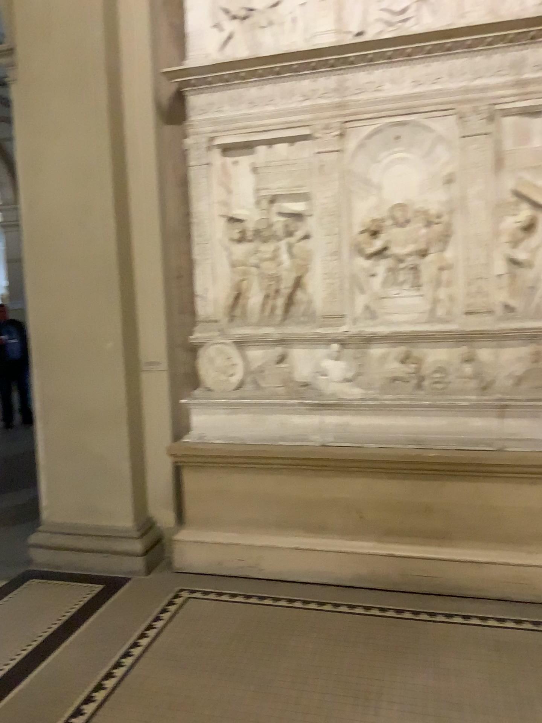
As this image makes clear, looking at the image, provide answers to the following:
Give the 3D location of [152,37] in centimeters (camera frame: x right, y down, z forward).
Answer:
(-72, -194, 361)

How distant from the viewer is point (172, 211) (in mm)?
3729

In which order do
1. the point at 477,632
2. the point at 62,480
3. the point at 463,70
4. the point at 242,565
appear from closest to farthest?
the point at 477,632
the point at 463,70
the point at 242,565
the point at 62,480

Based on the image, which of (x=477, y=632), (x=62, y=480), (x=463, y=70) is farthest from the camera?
(x=62, y=480)

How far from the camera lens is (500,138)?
310 cm

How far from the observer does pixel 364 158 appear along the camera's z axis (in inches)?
130

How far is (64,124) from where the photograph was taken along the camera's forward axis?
11.5 ft

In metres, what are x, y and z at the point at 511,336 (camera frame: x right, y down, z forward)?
(1.26, -0.12, 3.17)

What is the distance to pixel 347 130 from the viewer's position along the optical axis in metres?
3.29

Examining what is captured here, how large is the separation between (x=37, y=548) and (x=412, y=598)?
2269 millimetres

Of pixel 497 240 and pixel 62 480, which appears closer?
pixel 497 240

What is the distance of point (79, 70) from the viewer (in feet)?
11.3

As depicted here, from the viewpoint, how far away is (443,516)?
126 inches

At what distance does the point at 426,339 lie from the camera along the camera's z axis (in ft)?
10.8

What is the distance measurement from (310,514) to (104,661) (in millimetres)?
1294

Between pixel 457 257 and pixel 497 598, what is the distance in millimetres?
1775

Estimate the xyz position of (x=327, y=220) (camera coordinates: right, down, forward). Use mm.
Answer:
(309, -777, 3365)

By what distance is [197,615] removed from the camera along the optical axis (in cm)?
304

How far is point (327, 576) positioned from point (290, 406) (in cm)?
95

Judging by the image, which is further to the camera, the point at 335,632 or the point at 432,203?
the point at 432,203

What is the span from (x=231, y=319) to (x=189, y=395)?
0.53m

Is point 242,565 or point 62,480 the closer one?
point 242,565

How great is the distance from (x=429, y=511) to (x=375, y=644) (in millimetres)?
781
